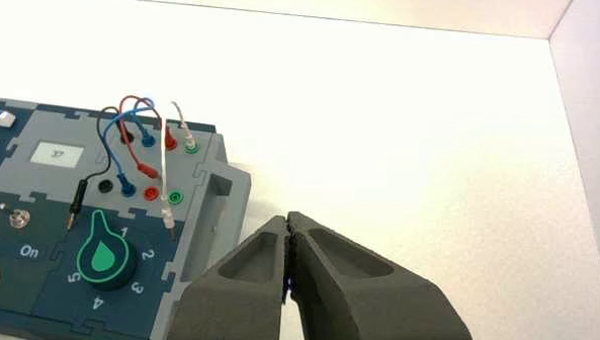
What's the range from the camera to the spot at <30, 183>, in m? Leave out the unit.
0.39
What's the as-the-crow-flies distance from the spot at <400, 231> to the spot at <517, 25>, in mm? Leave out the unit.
369
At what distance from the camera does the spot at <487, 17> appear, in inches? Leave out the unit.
24
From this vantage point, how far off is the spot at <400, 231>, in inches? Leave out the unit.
18
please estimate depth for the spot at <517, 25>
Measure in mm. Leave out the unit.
623
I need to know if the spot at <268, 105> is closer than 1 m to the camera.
Yes.
